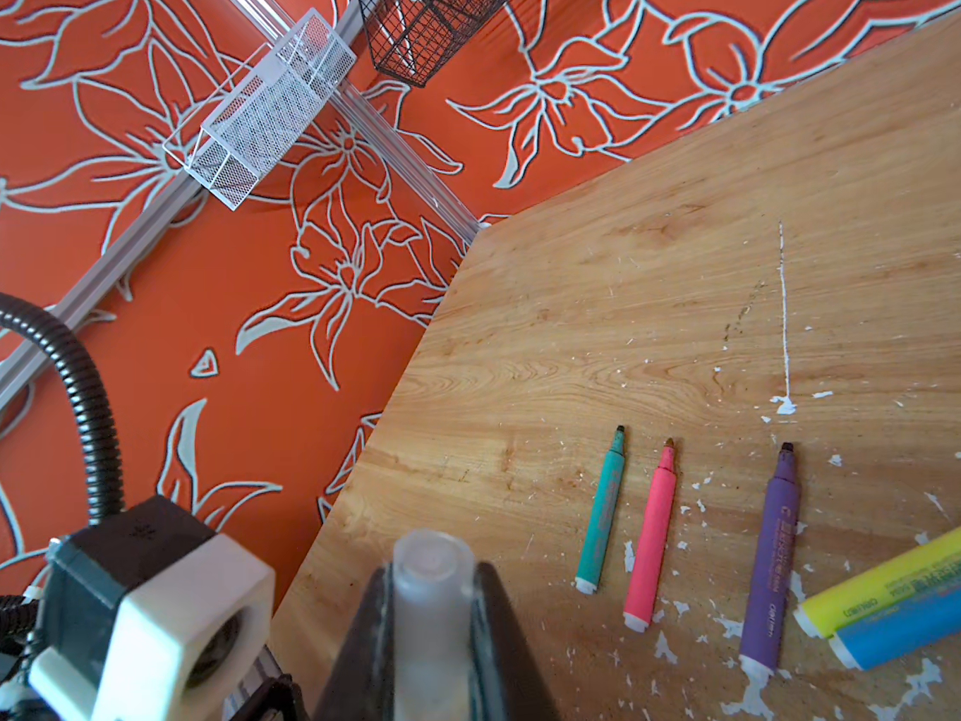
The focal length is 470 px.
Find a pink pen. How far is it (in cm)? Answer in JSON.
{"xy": [644, 580], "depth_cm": 30.2}
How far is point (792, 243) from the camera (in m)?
0.382
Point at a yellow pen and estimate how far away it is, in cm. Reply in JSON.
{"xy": [898, 588], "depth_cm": 21.6}
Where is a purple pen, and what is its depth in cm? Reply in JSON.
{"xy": [767, 603], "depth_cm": 24.8}
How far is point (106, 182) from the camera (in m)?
0.641
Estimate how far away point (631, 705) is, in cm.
27.8
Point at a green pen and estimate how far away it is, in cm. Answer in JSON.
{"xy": [607, 494], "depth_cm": 36.0}
